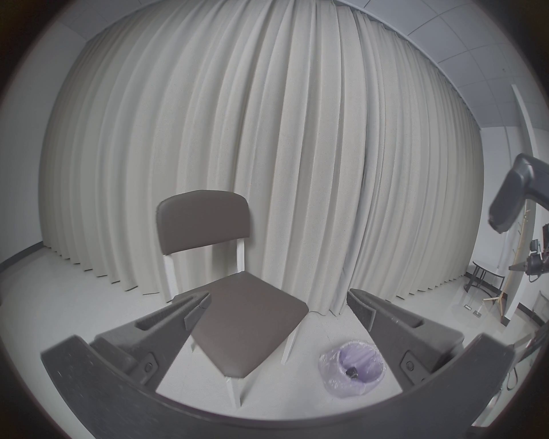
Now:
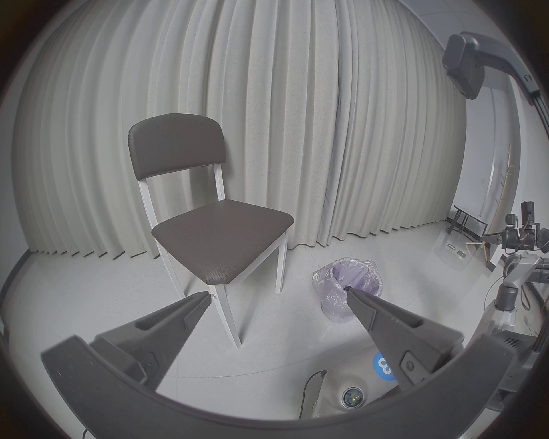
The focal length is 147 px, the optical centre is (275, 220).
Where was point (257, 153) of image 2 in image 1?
[279, 225]
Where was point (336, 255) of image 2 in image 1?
[347, 329]
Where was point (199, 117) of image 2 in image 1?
[226, 193]
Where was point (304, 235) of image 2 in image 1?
[317, 303]
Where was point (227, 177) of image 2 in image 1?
[248, 247]
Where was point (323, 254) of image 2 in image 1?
[334, 324]
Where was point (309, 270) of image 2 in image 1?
[318, 340]
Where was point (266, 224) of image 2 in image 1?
[281, 316]
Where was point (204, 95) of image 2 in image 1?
[234, 162]
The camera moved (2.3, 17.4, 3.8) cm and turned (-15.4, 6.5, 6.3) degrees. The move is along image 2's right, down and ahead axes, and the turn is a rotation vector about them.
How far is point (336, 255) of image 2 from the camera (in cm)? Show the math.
Same point in image 1: (347, 329)
Lens distortion: too large to triangulate
Depth by eye ≈ 102.8 cm
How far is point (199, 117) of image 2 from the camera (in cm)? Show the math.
Same point in image 1: (226, 193)
Lens distortion: too large to triangulate
Depth by eye ≈ 46.4 cm
